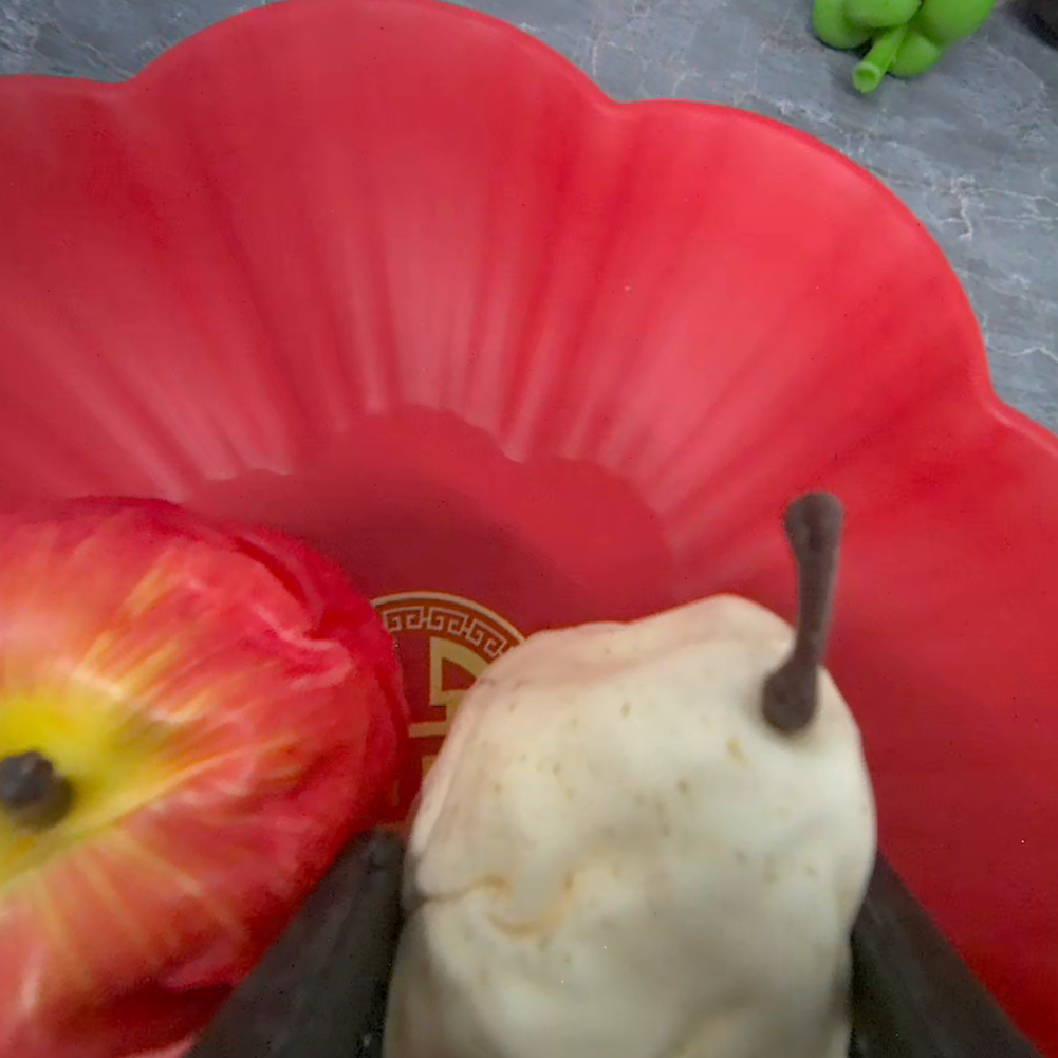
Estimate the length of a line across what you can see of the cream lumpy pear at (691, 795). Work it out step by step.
True size ≈ 5.0 cm
Edge pixels: (423, 795), (871, 795)
Size in pixels = 871 − 423 = 448 px
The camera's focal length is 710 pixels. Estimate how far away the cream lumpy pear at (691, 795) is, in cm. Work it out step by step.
Distance = focal length × true size ÷ size in pixels = 710 × 5.0 ÷ 448 = 7.9 cm
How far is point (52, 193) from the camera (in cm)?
12.4
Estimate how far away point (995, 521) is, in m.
0.130
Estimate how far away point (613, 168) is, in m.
0.143
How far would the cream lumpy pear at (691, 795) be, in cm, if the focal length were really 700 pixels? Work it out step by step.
Distance = focal length × true size ÷ size in pixels = 700 × 5.0 ÷ 448 = 7.8 cm
